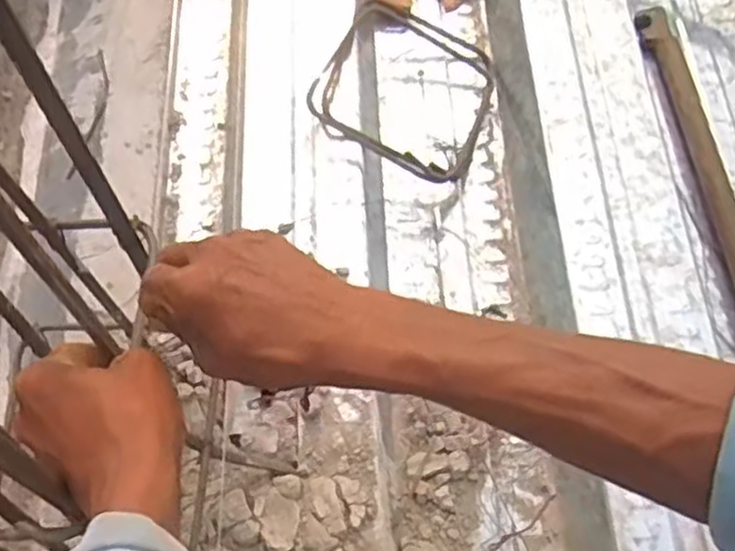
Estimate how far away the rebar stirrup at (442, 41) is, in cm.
88.8
